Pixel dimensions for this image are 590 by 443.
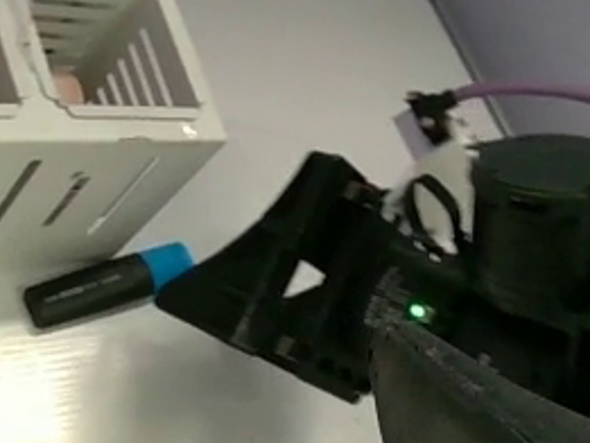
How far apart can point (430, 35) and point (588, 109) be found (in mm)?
157

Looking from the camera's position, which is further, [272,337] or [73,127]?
[272,337]

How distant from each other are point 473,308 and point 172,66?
182 mm

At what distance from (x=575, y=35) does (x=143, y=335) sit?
0.549 metres

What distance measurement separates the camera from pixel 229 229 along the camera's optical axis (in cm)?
57.0

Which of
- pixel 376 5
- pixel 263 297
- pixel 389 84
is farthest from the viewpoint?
pixel 376 5

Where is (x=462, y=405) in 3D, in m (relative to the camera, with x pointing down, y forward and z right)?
(0.022, 0.106, 0.019)

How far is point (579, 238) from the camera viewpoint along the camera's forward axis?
0.335 meters

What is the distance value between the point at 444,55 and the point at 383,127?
0.155m

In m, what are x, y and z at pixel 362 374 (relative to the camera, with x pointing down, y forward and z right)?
(0.074, 0.434, 0.031)

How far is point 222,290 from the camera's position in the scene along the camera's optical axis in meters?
0.433

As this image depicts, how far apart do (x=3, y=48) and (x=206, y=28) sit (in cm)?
30.6

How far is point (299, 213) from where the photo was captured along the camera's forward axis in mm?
411

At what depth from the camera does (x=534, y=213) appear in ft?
1.100

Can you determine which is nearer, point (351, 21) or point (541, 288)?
point (541, 288)

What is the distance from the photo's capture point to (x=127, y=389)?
18.28 inches

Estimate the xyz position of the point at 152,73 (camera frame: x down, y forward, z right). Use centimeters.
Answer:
(-7.5, 44.3, -7.2)

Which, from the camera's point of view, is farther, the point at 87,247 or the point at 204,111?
the point at 87,247

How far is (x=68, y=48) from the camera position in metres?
0.459

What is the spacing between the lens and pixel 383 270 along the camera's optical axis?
411 millimetres

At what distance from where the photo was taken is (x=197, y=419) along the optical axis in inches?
19.00

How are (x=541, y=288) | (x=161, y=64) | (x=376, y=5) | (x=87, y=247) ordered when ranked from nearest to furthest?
(x=541, y=288) → (x=161, y=64) → (x=87, y=247) → (x=376, y=5)

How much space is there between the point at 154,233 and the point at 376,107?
275mm
